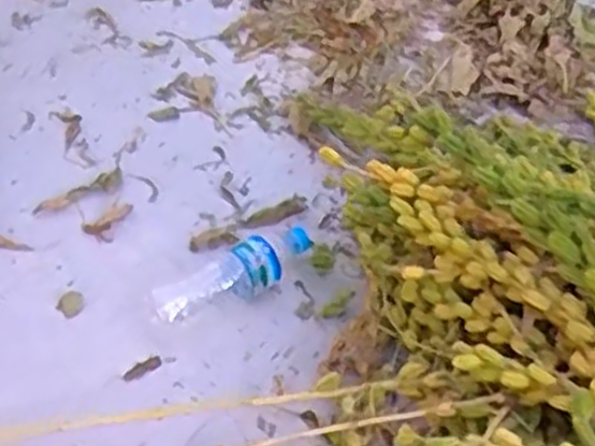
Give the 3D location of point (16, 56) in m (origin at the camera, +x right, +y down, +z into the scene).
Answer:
(-0.427, -0.253, 1.285)

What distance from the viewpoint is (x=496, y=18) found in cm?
142.7

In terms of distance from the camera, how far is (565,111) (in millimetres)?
1333

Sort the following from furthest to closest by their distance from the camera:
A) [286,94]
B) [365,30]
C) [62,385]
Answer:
1. [365,30]
2. [286,94]
3. [62,385]

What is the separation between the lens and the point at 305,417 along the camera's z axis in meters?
0.902

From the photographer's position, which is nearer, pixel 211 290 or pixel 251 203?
pixel 211 290

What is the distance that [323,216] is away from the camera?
1.107 m

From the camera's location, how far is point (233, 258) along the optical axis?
0.979 m

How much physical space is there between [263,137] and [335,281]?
26.7 cm

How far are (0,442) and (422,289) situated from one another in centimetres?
44.4

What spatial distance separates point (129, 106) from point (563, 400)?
2.439 feet

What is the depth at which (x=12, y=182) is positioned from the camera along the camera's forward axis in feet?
3.573

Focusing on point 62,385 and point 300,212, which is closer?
point 62,385

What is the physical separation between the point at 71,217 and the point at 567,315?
0.602 meters

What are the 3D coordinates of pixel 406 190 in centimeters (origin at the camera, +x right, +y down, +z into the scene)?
(10.8, -3.2, 86.1)

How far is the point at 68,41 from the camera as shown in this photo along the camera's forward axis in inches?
51.76

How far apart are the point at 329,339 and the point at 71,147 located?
44.6 centimetres

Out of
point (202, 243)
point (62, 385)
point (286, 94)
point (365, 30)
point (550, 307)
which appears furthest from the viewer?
point (365, 30)

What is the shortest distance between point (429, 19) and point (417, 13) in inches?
1.17

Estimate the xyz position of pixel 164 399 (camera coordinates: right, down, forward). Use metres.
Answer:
(-0.141, 0.187, 0.915)

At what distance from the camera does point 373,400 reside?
2.712 ft

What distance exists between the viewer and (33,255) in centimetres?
102.3

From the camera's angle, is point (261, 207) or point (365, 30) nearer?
point (261, 207)
